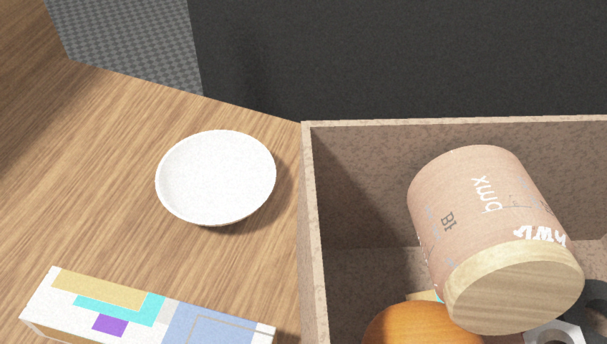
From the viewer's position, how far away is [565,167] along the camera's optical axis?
36.1 centimetres

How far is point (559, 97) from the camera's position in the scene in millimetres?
788

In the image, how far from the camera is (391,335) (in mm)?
296

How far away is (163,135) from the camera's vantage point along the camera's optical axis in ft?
1.73

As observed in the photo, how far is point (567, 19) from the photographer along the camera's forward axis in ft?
2.26

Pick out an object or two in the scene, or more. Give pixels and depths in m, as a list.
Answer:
- bowl (215, 178): 0.488 m

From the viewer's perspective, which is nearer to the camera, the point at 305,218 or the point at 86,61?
the point at 305,218

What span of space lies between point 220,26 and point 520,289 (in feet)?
2.61

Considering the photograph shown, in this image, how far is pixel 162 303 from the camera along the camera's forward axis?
0.37 metres

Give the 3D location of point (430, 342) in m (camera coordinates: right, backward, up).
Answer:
(0.076, -0.284, -0.103)

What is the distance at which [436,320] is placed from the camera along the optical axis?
29.4 centimetres

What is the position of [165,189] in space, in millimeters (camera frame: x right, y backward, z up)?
(-133, -455, -17)

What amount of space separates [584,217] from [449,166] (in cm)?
19.7

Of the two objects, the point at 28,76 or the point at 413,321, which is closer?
the point at 413,321

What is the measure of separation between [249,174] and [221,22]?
523 mm

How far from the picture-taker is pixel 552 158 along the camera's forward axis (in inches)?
13.85

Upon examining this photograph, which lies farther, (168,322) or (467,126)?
(168,322)

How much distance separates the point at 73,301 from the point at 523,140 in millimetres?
356
